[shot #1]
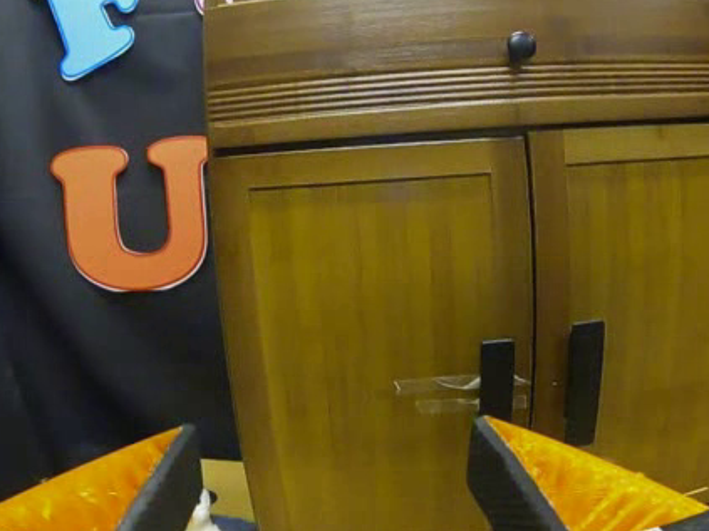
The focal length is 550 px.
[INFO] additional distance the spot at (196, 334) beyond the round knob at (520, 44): 21.0 inches
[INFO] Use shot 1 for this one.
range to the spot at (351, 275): 16.5 inches
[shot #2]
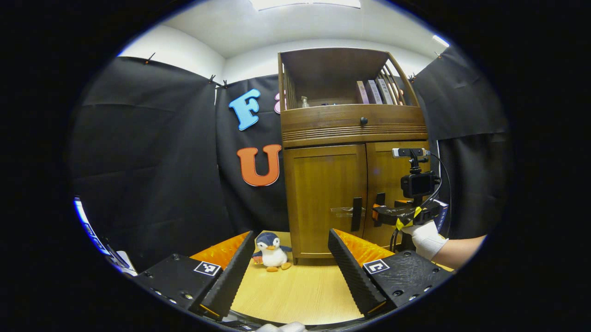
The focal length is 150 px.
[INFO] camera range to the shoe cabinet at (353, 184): 16.7 inches
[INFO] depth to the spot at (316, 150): 17.3 inches
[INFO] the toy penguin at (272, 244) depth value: 19.9 inches
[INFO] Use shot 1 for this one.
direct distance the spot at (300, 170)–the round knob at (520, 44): 8.3 inches
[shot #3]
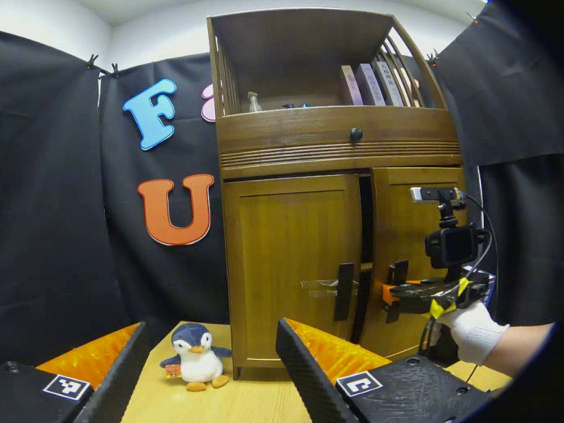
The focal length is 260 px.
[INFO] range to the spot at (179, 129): 35.6 inches
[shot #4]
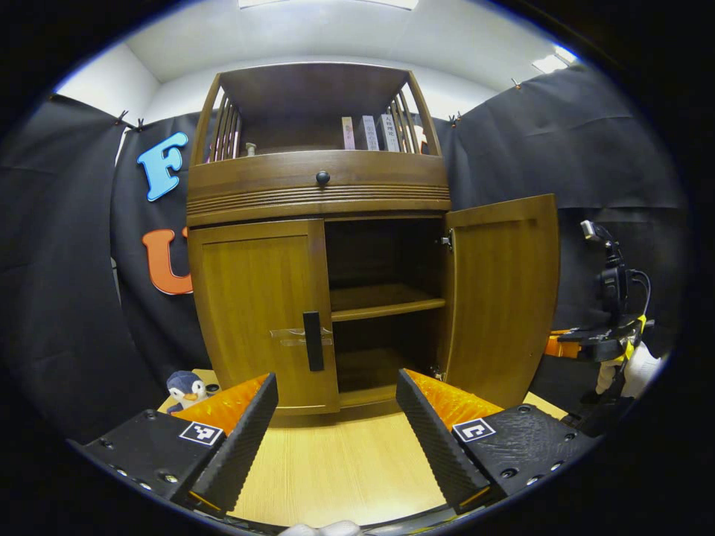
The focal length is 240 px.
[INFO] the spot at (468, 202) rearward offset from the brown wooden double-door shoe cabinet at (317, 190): 26.7 inches
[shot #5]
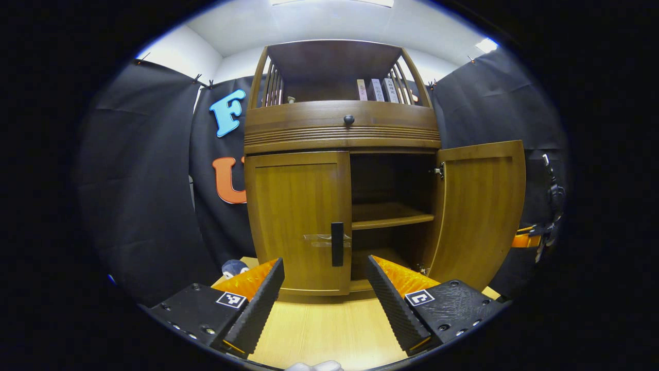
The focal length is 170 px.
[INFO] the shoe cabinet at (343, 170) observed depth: 14.9 inches
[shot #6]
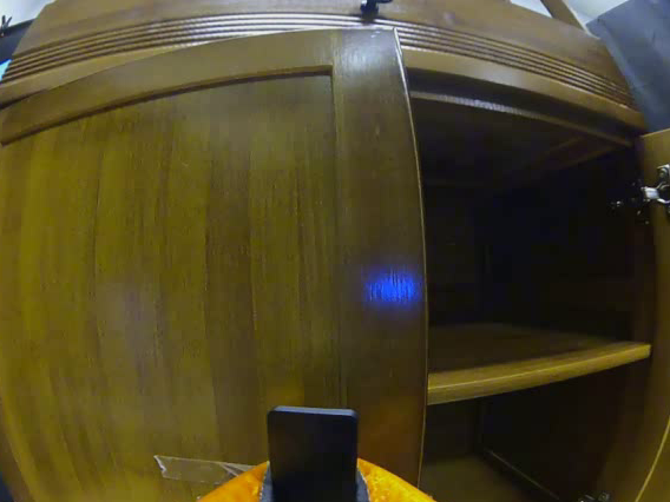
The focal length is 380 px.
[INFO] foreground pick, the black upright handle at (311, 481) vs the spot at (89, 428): the black upright handle at (311, 481)
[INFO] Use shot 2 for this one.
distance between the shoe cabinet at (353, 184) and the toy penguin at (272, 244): 15.6 inches
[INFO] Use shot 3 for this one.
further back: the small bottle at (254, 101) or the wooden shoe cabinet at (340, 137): the small bottle
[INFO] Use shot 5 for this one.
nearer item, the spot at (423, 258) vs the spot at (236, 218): the spot at (423, 258)
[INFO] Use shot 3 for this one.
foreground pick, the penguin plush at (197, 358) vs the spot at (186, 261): the penguin plush at (197, 358)
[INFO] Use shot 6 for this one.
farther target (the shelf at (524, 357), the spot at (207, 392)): the shelf at (524, 357)
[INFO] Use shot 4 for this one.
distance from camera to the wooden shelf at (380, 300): 21.4 inches
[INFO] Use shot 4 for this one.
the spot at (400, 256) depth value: 31.0 inches
